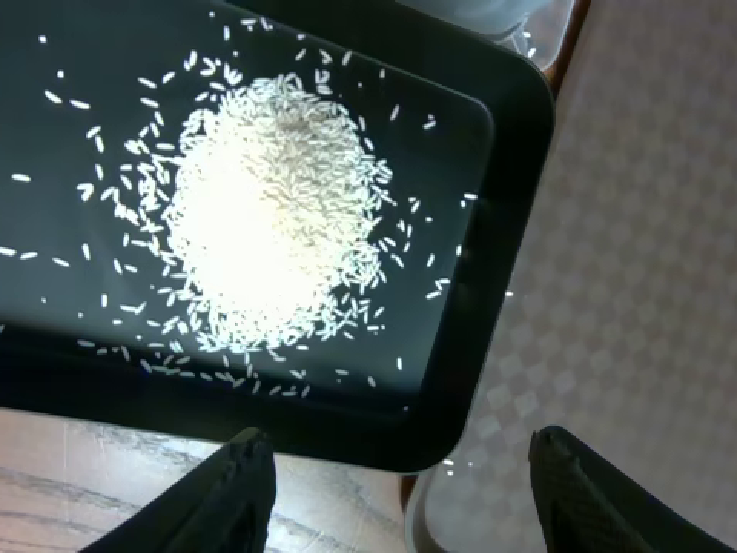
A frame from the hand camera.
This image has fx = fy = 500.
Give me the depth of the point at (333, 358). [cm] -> About 24.6cm.
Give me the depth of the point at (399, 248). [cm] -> About 24.5cm.
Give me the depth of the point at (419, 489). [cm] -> About 25.0cm.
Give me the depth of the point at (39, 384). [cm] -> About 20.6cm.
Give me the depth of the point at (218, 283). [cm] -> About 23.2cm.
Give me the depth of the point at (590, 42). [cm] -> About 25.0cm.
